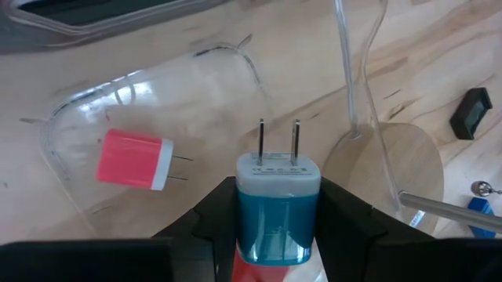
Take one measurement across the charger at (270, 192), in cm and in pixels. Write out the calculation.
True size ≈ 2.7 cm
Edges: (238, 192), (317, 193)
Size in the image = √((317 − 238)² + (193 − 192)²) = 79 px
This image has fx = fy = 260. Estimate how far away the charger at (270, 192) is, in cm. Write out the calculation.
Distance from the camera = focal length × true size ÷ size in the image = 260 × 2.7 ÷ 79 = 8.9 cm
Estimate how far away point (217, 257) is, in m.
0.064
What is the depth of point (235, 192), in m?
0.089
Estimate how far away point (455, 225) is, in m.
0.340
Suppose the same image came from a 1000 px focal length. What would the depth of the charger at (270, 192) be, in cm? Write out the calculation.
Distance from the camera = focal length × true size ÷ size in the image = 1000 × 2.7 ÷ 79 = 34.2 cm
